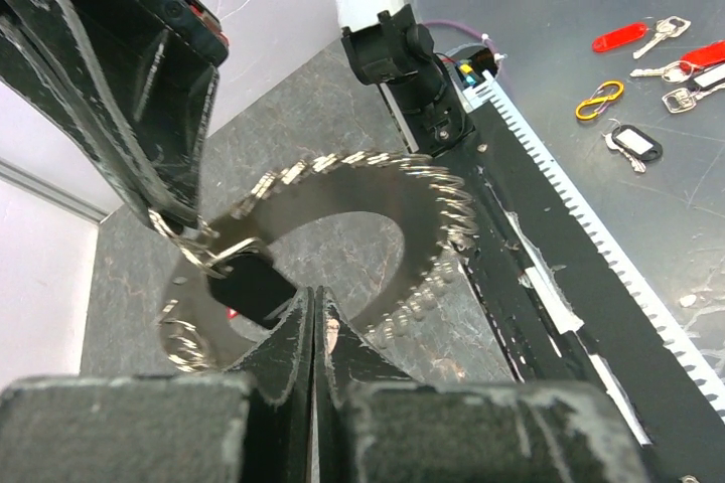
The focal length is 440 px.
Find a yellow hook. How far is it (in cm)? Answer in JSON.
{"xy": [599, 99], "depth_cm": 44.5}
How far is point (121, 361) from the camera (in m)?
0.734
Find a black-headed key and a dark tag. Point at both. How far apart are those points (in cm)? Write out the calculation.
Black-headed key: at (249, 287), depth ≈ 15.3 cm
Dark tag: at (637, 143), depth ≈ 40.5 cm
Offset across the image ≈ 34.1 cm
Depth offset = 40.5 − 15.3 = 25.2 cm
Total distance = √(offset across the image² + depth offset²) = √(34.1² + 25.2²) = 42.4 cm
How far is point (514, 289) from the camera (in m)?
0.421
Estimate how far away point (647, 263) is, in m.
0.366
